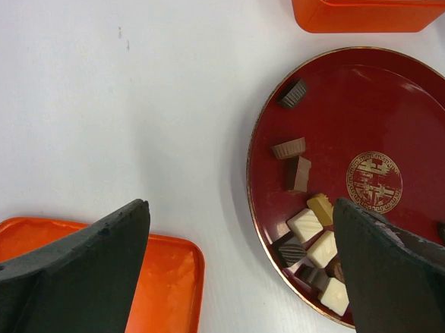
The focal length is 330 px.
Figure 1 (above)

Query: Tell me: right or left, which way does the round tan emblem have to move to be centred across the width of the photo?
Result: left
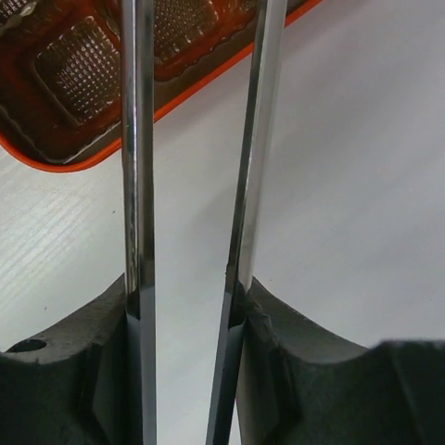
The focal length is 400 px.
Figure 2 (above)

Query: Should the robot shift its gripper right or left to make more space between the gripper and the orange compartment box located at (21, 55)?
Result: right
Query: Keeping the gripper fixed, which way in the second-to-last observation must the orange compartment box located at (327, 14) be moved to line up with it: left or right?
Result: left
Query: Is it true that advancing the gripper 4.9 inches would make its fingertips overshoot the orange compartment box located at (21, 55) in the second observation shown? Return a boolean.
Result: true
